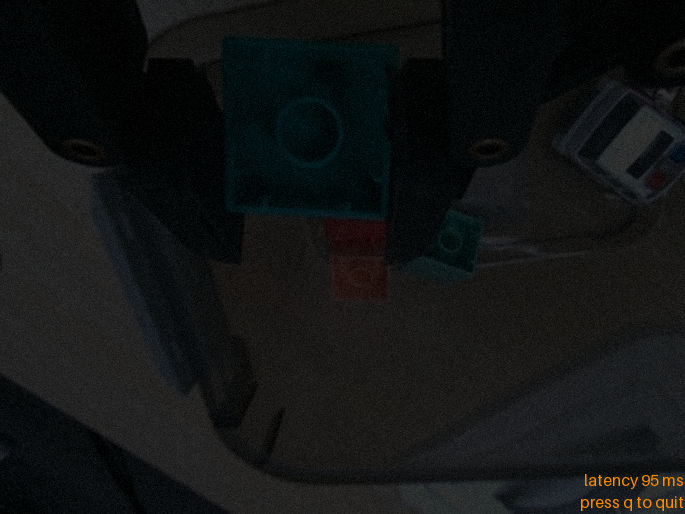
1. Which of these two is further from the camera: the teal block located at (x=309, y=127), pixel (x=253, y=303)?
Pixel (x=253, y=303)
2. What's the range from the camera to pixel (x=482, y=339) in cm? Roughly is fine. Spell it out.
Thirty centimetres
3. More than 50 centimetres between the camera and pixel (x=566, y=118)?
No
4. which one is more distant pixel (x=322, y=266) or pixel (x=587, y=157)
Pixel (x=322, y=266)
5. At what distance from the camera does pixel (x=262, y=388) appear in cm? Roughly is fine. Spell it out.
Nineteen centimetres
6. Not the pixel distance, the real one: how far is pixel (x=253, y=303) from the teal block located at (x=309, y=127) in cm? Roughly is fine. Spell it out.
Twelve centimetres
